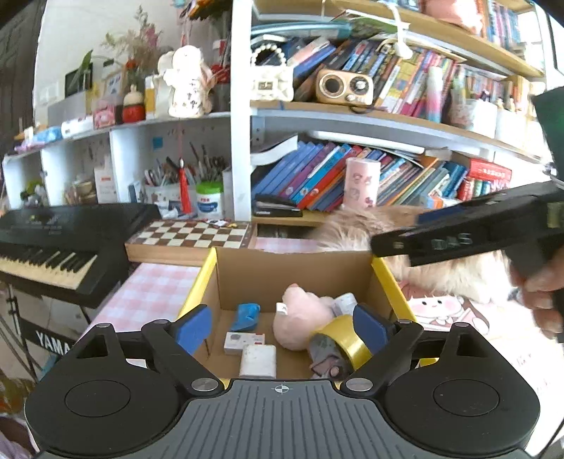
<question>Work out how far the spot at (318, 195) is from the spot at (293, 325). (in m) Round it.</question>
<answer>approx. 0.45 meters</answer>
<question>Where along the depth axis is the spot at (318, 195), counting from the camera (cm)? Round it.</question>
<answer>approx. 68 centimeters</answer>
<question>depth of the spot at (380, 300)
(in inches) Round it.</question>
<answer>approx. 13 inches</answer>
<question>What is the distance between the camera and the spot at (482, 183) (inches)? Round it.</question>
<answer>approx. 27 inches</answer>
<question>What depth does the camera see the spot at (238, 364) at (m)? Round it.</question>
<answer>approx. 0.31 meters</answer>
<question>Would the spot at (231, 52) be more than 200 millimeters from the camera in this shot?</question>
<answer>yep</answer>
